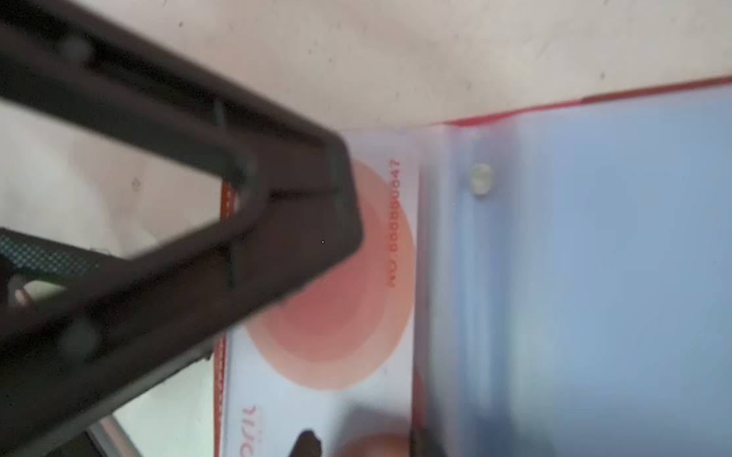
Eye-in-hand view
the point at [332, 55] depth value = 13.1 centimeters
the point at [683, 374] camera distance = 8.3 centimeters
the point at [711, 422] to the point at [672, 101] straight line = 5.6 centimeters
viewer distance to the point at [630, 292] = 8.8 centimeters
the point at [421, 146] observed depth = 10.0 centimeters
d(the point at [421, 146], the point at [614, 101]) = 4.1 centimeters
